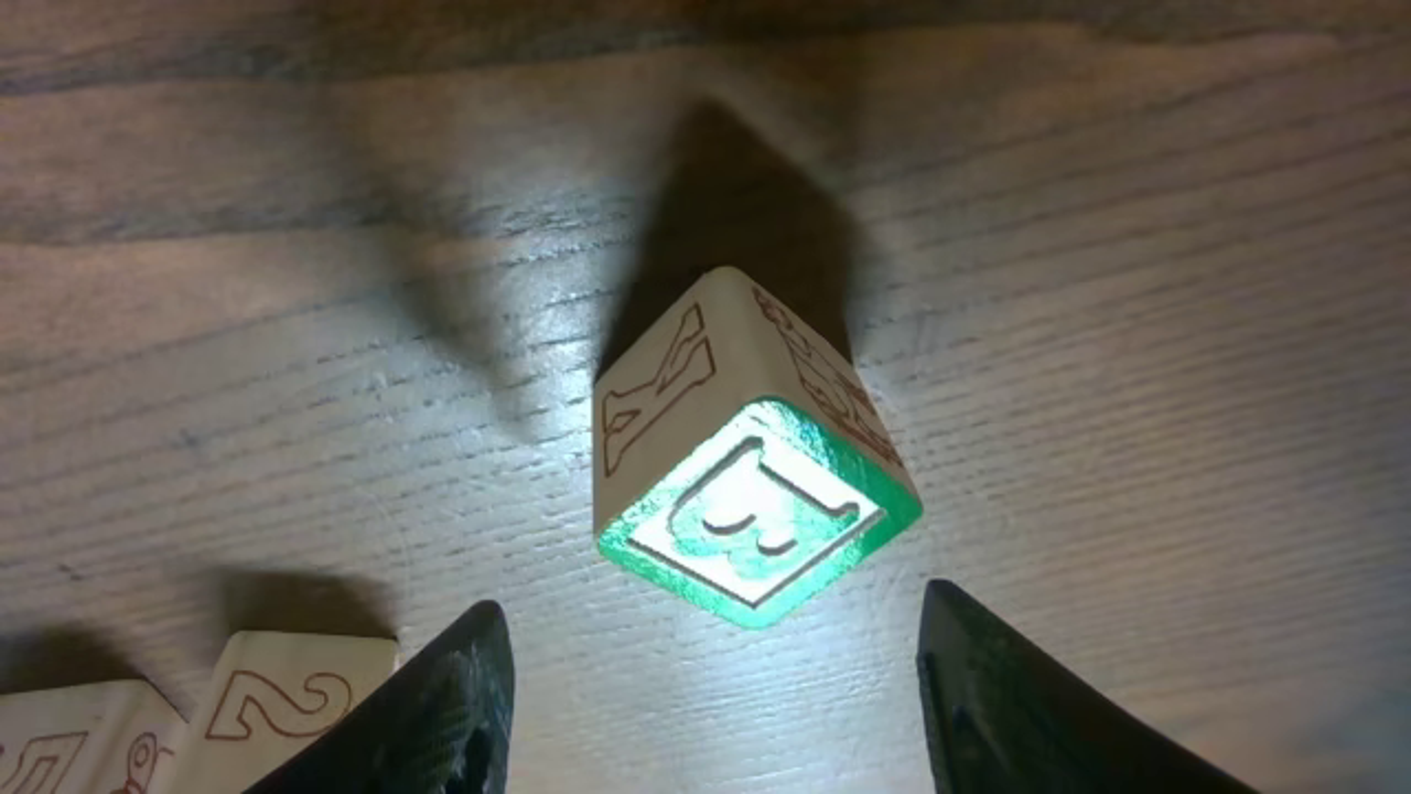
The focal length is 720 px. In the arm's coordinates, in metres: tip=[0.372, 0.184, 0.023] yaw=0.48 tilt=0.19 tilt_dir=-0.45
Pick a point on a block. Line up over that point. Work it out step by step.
Block: at (752, 481)
Where the gripper would land: (677, 492)
Offset right in the picture ≈ 0.007 m
Offset up in the picture ≈ 0.027 m
Picture right, in the arm's axes = (cos(yaw), sin(yaw)) = (cos(0.48), sin(0.48)) = (0.887, 0.462)
Picture up, in the arm's axes = (-sin(yaw), cos(yaw)) = (-0.462, 0.887)
Move = offset right * picture right + offset up * picture up = 0.007 * (0.887, 0.462) + 0.027 * (-0.462, 0.887) = (-0.006, 0.027) m
Goal = tip + move = (0.372, 0.184) + (-0.006, 0.027) = (0.366, 0.211) m
Length of the move = sqrt((-0.006)^2 + 0.027^2) = 0.028 m
Lined up already (within 0.02 m)? 0.028 >= 0.02, so no
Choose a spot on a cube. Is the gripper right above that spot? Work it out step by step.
Cube: at (292, 680)
Where the gripper would land: (677, 492)
Offset right in the picture ≈ -0.068 m
Offset up in the picture ≈ -0.030 m
Picture right, in the arm's axes = (cos(yaw), sin(yaw)) = (cos(0.48), sin(0.48)) = (0.887, 0.462)
Picture up, in the arm's axes = (-sin(yaw), cos(yaw)) = (-0.462, 0.887)
Move = offset right * picture right + offset up * picture up = -0.068 * (0.887, 0.462) + (-0.030) * (-0.462, 0.887) = (-0.046, -0.058) m
Goal = tip + move = (0.372, 0.184) + (-0.046, -0.058) = (0.326, 0.126) m
Length of the move = sqrt((-0.046)^2 + (-0.058)^2) = 0.074 m
Lined up (within 0.02 m)? 0.074 >= 0.02, so no
